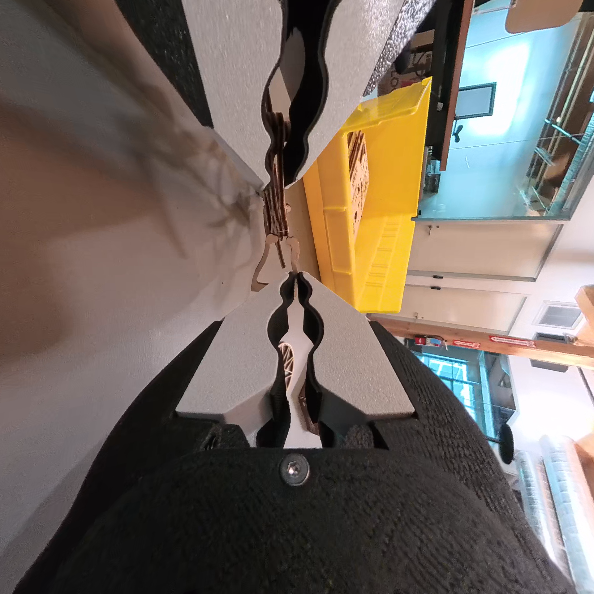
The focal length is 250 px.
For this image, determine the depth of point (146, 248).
Looks like 4.7in.
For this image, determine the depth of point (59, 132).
Looks like 3.4in.
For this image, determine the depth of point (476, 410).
Looks like 187.0in.
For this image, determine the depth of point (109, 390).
Looks like 4.4in.
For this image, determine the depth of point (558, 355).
Looks like 113.2in.
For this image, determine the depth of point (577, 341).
Looks like 156.2in.
